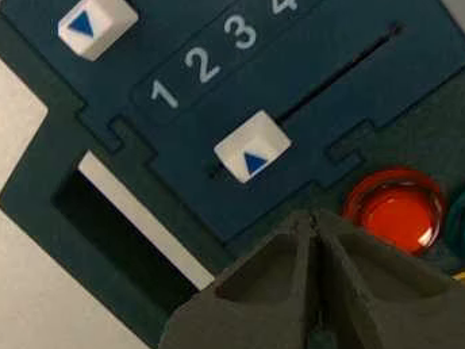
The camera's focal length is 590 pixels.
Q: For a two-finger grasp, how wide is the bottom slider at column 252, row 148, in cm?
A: 1.9 centimeters.
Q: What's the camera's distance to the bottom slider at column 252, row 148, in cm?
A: 16.5 centimeters.
